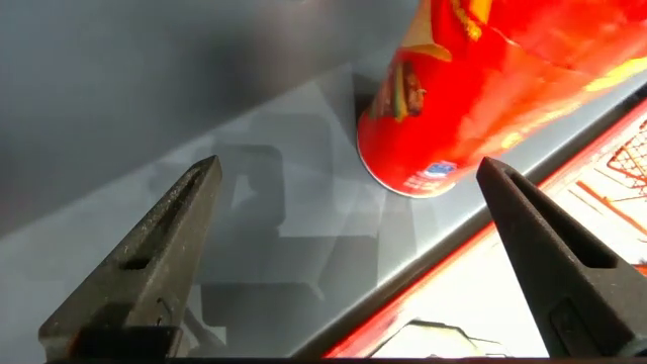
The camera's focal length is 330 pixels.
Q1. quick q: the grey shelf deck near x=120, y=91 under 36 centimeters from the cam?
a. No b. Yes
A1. b

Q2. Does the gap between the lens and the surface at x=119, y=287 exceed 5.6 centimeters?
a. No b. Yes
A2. b

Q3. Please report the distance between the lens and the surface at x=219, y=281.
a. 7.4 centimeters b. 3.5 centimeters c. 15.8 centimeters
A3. c

